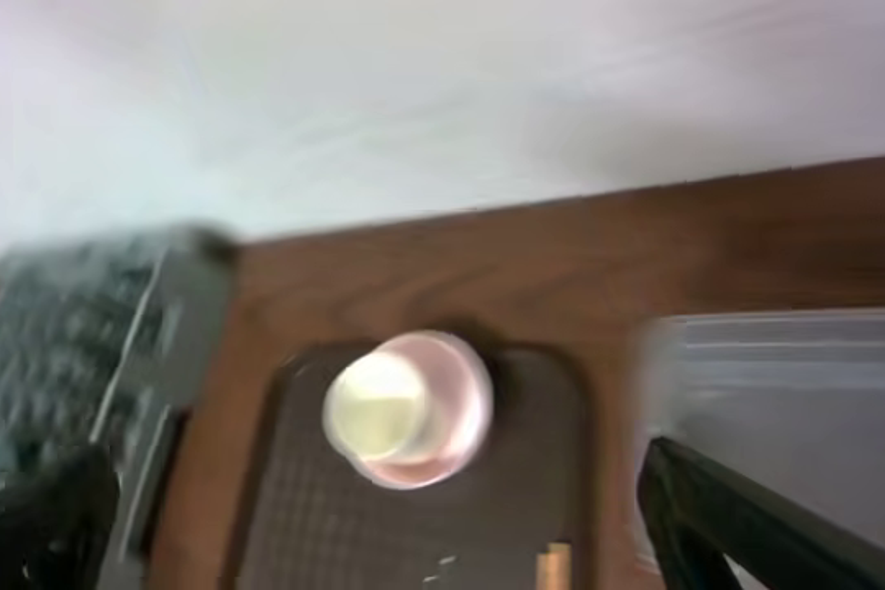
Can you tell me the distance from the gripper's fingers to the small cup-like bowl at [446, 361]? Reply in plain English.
The gap from the gripper tips to the small cup-like bowl at [446, 361] is around 33 cm.
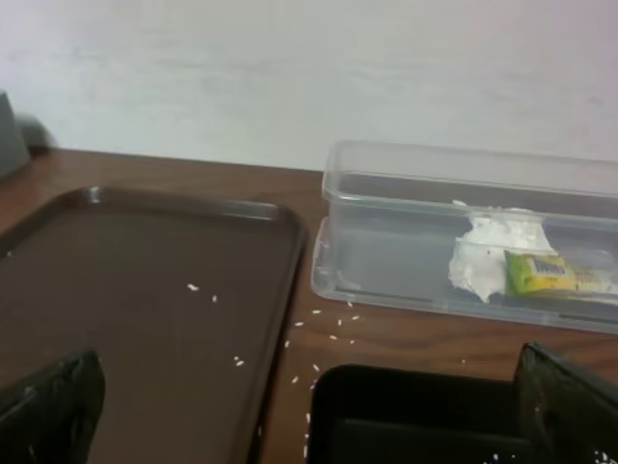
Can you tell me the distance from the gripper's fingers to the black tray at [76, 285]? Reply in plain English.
The gap from the gripper tips to the black tray at [76, 285] is around 34 cm.
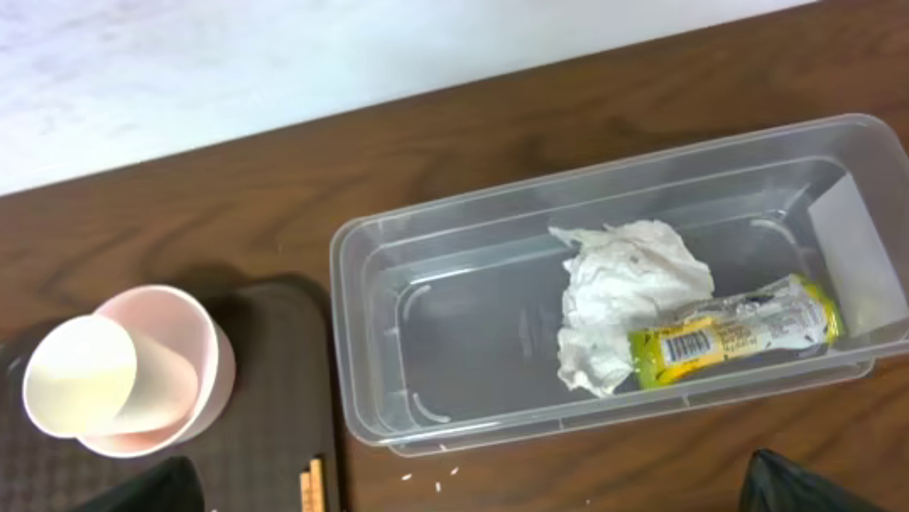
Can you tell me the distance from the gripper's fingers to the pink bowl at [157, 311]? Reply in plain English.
The gap from the gripper tips to the pink bowl at [157, 311] is around 38 cm.
